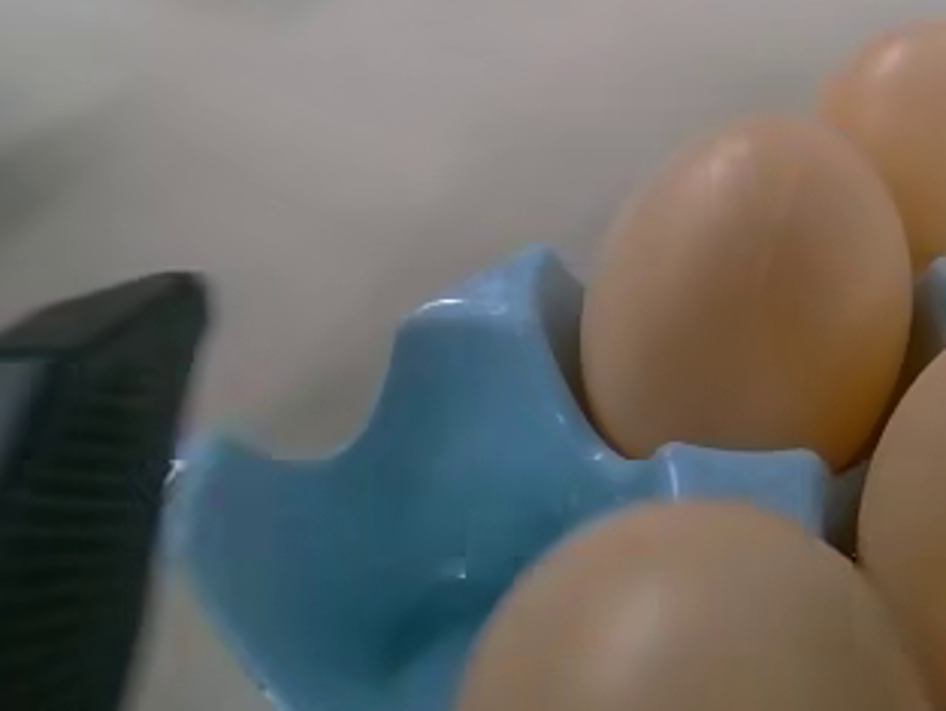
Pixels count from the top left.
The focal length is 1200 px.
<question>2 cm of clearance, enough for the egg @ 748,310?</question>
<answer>no</answer>
